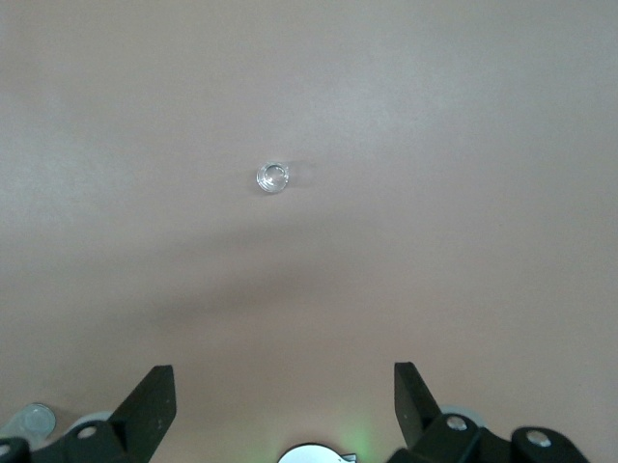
What is the depth value of point (x=341, y=28)? Use cm. Tell me briefly.
=> The depth at point (x=341, y=28) is 59.9 centimetres.
Can you tell me which is farther away, point (x=129, y=372) or point (x=23, y=74)? Answer in a sentence.
=> From the camera's viewpoint, the farther of point (x=129, y=372) and point (x=23, y=74) is point (x=129, y=372).
Along the viewing direction, how far away is point (x=342, y=319)? Use cm. Answer in a sentence.
=> Relative to the camera, point (x=342, y=319) sits at a depth of 69.5 centimetres.
Along the viewing direction, how far away is point (x=251, y=164)? Use cm. Tell me briefly.
=> The camera's distance to point (x=251, y=164) comes out to 63.8 centimetres.
From the camera's point of view, is point (x=293, y=339) more than 100 centimetres away? (yes/no)
=> no
What's the z-distance of point (x=109, y=206) from the camera? Use cm. Tell me briefly.
=> From the lens, point (x=109, y=206) is about 65.0 centimetres away.
